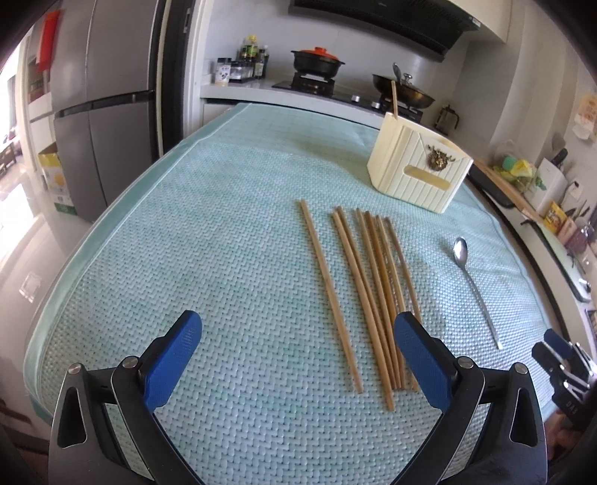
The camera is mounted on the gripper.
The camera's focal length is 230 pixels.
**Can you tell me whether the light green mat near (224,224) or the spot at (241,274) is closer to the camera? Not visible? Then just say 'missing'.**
the spot at (241,274)

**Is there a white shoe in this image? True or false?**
false

